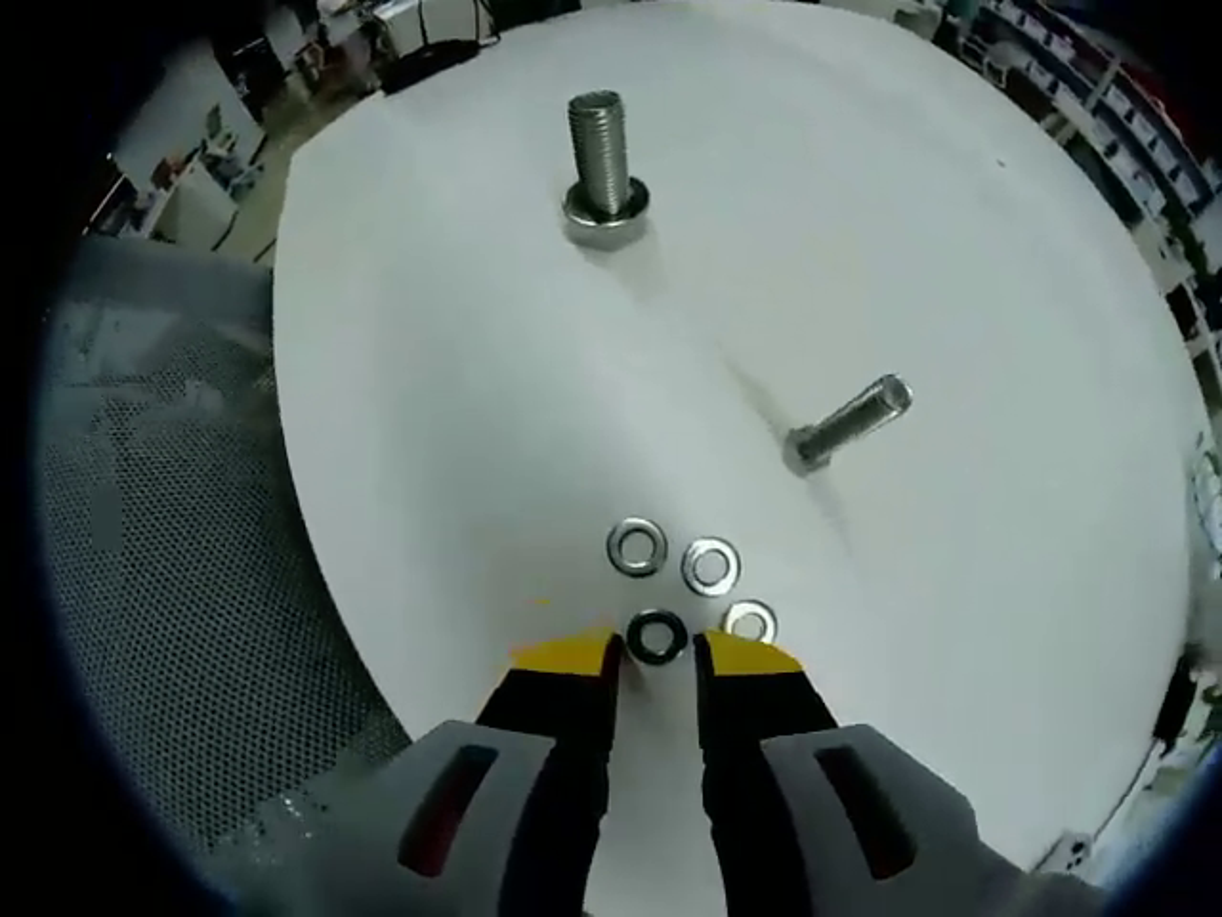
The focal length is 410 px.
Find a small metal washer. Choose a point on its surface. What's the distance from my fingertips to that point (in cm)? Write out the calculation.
Where the fingertips would meet: pixel (673, 622), depth ≈ 12.8 cm
Small metal washer: pixel (707, 545), depth ≈ 12.9 cm
Ahead = object depth - fingertip depth = 12.9 - 12.8 = 0.1 cm
Right of the fingertips ≈ 1.1 cm
Down from the fingertips ≈ -2.6 cm
Total distance = sqrt(ahead^2 + right^2 + down^2) = sqrt(0.1^2 + 1.1^2 + (-2.6)^2) = 2.8 cm
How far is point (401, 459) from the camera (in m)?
0.138
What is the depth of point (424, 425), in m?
0.140
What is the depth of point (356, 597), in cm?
12.6
